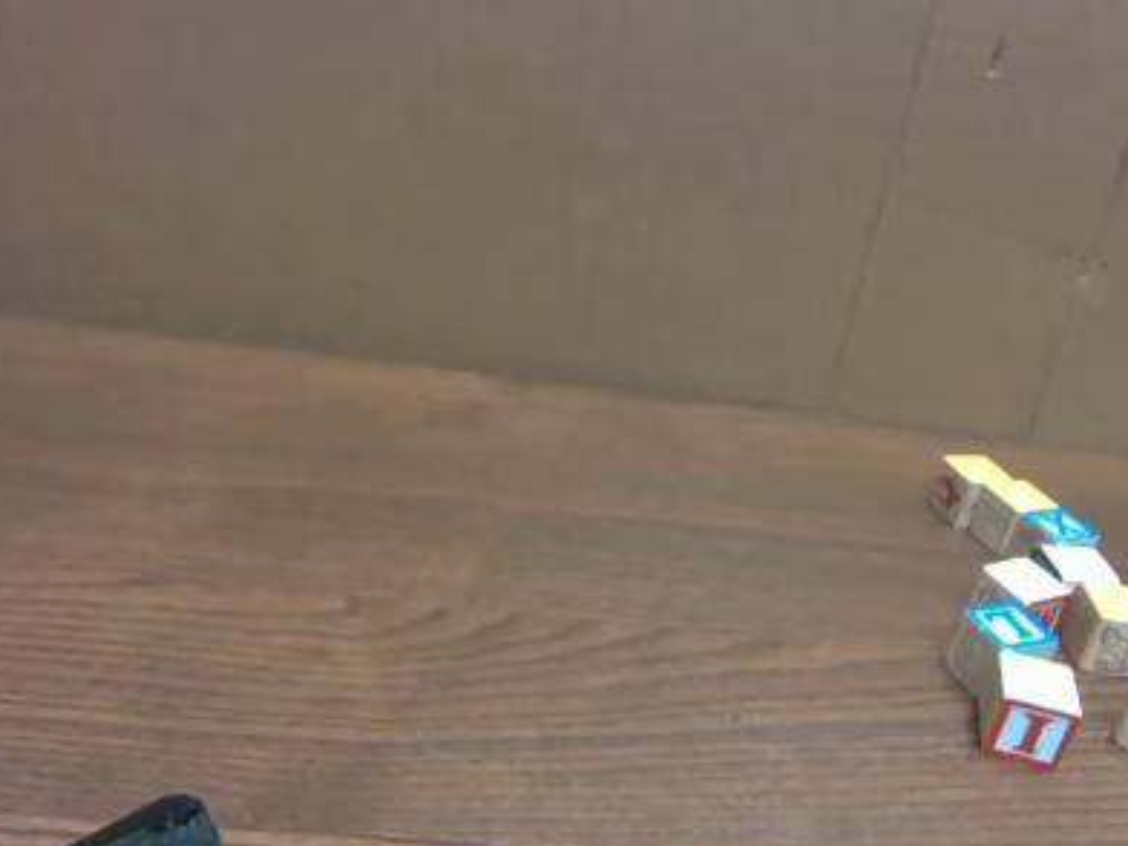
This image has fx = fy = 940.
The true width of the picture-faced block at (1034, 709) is 3.8 cm.
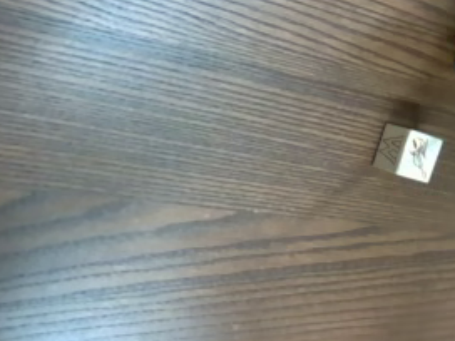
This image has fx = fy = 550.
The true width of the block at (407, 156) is 4.0 cm.
